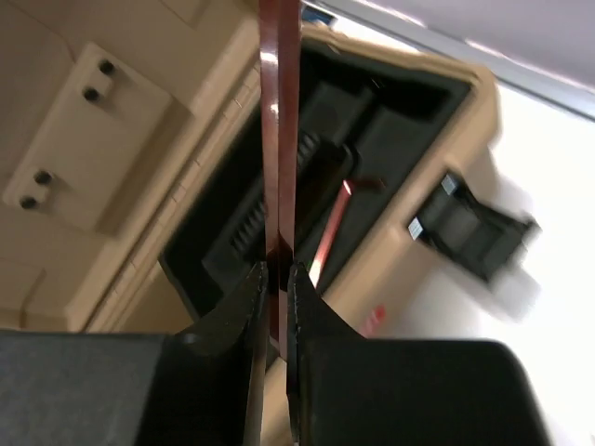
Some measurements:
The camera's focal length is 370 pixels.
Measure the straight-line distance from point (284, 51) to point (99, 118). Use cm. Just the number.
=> 32
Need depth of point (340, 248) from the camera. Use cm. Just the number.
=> 31
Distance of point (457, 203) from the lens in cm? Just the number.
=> 26
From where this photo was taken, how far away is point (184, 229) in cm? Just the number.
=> 39
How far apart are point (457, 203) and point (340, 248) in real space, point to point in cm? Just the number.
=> 10
